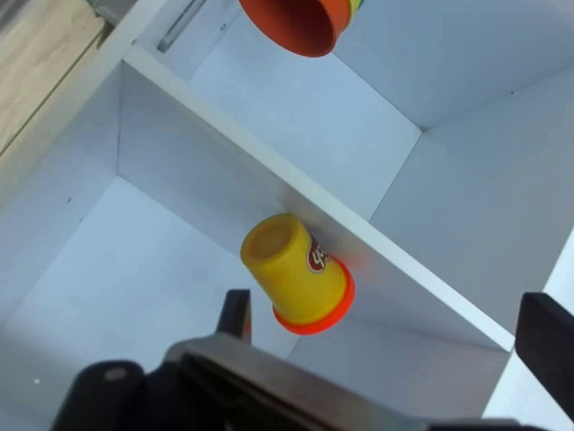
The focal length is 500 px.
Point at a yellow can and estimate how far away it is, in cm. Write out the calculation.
Location: (306, 281)
Edges: (250, 232), (338, 320)
Apparent span = sqrt((338 - 250)**2 + (320 - 232)**2) = 124 px
Actual span ~ 6.9 cm
Depth = focal length * actual span / apparent span = 500 * 6.9 / 124 = 27.8 cm
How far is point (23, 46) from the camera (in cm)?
142.1
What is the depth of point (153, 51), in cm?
25.9
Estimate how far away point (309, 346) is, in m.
0.480
